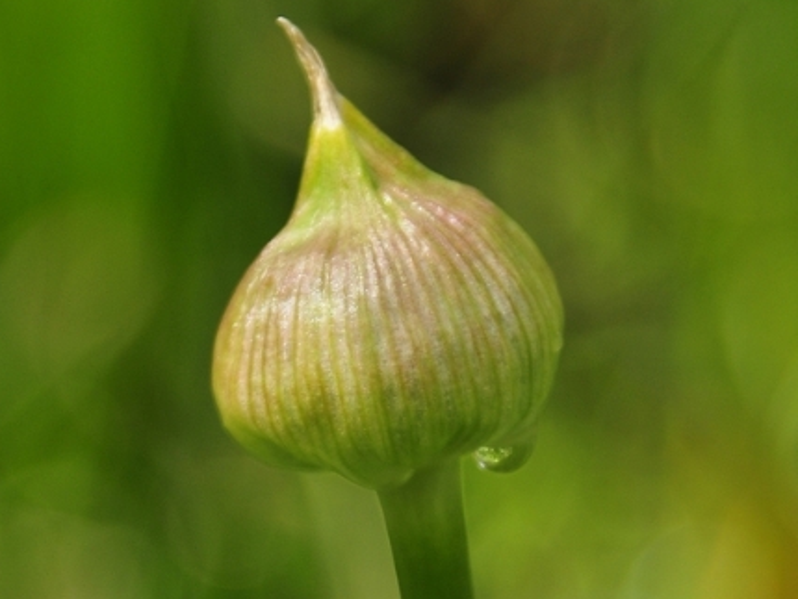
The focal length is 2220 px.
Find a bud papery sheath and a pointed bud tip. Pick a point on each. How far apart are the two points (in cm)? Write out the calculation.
Bud papery sheath: at (385, 314), depth ≈ 14.8 cm
Pointed bud tip: at (314, 78), depth ≈ 16.1 cm
Gap across the image ≈ 1.9 cm
Depth gap = 16.1 - 14.8 = 1.3 cm
Straight-line distance = sqrt(gap across the image^2 + depth gap^2) = sqrt(1.9^2 + 1.3^2) = 2.3 cm
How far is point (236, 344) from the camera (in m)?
0.153
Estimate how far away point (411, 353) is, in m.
0.148
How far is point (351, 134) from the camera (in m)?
0.156
